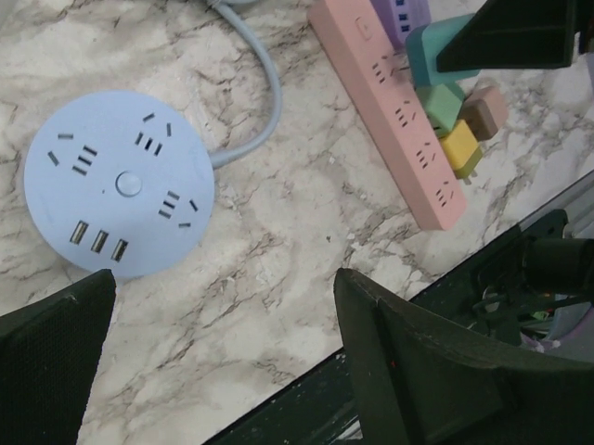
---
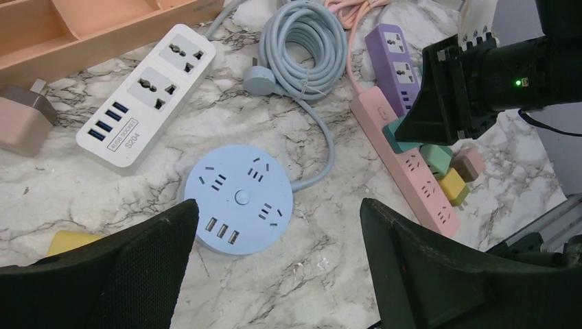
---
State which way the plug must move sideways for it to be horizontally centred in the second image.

Right.

